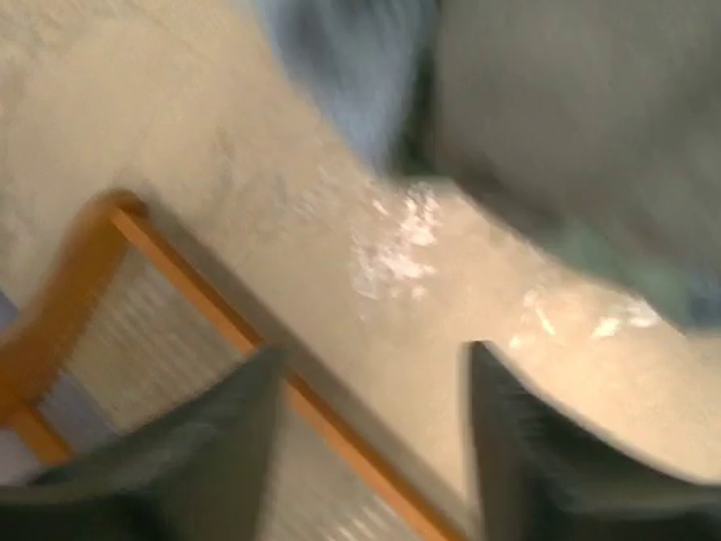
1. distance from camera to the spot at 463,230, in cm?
29.5 cm.
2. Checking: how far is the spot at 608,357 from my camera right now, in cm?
It's roughly 27.5 cm from the lens.
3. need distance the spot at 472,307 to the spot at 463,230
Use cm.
My estimate is 3.8 cm.
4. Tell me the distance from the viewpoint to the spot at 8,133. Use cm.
Its depth is about 42.3 cm.
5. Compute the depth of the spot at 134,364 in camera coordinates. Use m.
Around 0.406 m.
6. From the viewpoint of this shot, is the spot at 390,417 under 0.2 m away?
no
